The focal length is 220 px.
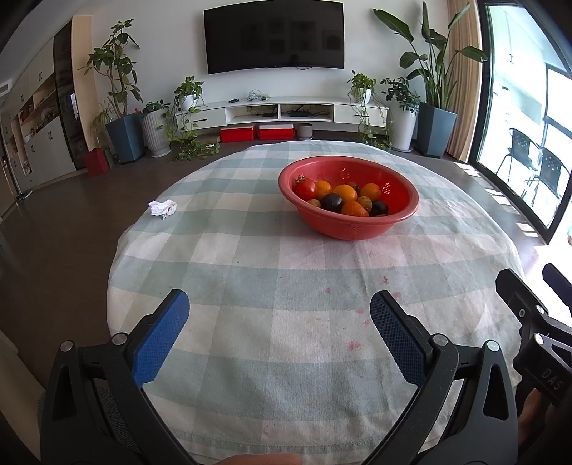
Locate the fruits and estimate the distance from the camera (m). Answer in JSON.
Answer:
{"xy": [339, 198], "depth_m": 0.292}

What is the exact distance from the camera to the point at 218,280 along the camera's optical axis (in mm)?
236

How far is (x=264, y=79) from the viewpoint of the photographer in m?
1.860

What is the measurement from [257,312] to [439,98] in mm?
2400

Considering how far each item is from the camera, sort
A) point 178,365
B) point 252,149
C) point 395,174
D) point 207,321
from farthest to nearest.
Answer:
point 252,149 > point 395,174 > point 207,321 > point 178,365

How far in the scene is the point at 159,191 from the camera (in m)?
1.458

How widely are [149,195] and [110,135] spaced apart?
4.222ft

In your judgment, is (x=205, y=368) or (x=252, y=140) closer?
(x=205, y=368)

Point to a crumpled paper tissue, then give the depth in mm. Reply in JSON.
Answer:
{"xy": [162, 208], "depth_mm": 320}

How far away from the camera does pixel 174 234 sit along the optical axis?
29.7 centimetres

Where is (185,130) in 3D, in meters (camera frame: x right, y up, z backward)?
(-0.912, 0.952, -1.848)

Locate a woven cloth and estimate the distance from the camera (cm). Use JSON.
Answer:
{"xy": [286, 279], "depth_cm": 23.6}

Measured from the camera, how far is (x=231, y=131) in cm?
203.6

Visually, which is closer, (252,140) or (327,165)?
(327,165)

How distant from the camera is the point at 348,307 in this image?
205 mm

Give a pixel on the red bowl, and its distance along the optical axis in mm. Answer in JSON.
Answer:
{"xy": [348, 222], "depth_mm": 216}

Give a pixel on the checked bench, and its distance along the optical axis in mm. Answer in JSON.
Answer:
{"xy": [286, 304], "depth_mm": 212}

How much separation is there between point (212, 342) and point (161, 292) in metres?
0.090

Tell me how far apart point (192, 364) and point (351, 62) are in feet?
8.054

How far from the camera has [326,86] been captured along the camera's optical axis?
187.8 centimetres

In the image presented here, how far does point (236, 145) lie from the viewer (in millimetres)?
2046

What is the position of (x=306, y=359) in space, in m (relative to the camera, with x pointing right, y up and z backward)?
(0.023, -0.112, -0.166)
